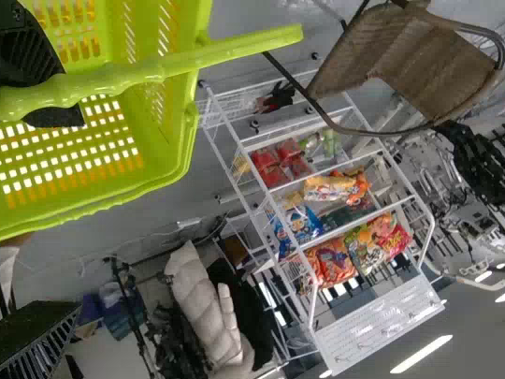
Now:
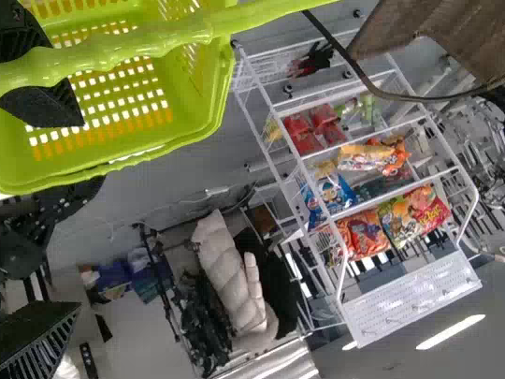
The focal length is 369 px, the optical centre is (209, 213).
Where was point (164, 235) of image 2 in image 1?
[136, 268]
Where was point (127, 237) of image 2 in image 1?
[98, 271]
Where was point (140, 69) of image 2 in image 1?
[111, 119]
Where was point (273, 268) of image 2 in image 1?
[247, 298]
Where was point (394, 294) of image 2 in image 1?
[364, 319]
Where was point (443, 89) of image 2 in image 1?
[398, 122]
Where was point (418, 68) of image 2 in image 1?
[373, 105]
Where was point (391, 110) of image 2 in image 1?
[351, 143]
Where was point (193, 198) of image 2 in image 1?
[164, 231]
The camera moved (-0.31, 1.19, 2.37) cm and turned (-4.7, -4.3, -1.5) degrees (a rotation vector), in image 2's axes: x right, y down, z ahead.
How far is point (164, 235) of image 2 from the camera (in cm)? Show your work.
Same point in image 1: (136, 268)
Lens distortion: small
With the camera's turn undone = (136, 268) rotated by (4.7, 4.3, 1.5) degrees = (164, 235)
Shift in x = 164 − 164 = 0 px, too small to triangulate
Estimated depth ≈ 379.7 cm
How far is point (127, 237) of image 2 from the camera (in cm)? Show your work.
Same point in image 1: (98, 271)
Lens distortion: small
With the camera's turn undone = (98, 271) rotated by (4.7, 4.3, 1.5) degrees = (127, 237)
Shift in x = 127 − 127 = 0 px, too small to triangulate
Estimated depth ≈ 361.1 cm
